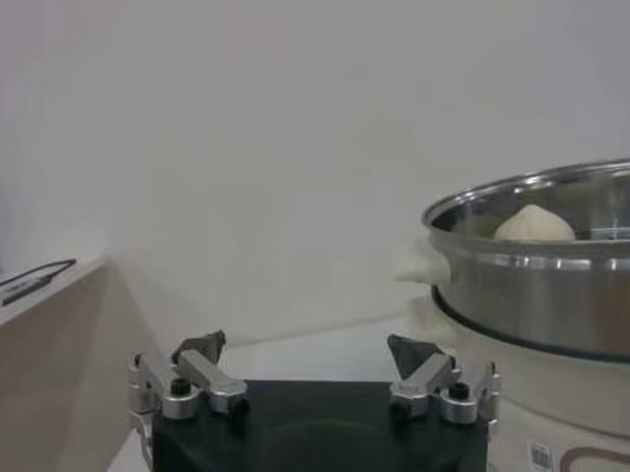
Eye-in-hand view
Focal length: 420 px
Input: What is the depth value of point x=243, y=312? Report lengths in m. Just the number.
Output: 0.706
Input: Which one is closer up, point x=553, y=227 or point x=135, y=452?
Output: point x=553, y=227
Input: Along the viewing direction, how far away is point x=427, y=36? Report lengths in m. Just the number.
Output: 0.621
Input: What's the depth of point x=5, y=148 in this frame? Report lengths in m. Just the number.
Output: 0.650
Input: How far is point x=361, y=23 from me, looking through this camera? Report lengths in m. Just the number.
Output: 0.618
Input: Less than 0.9 m between the lens and point x=46, y=37? (Y/N)
Output: Y
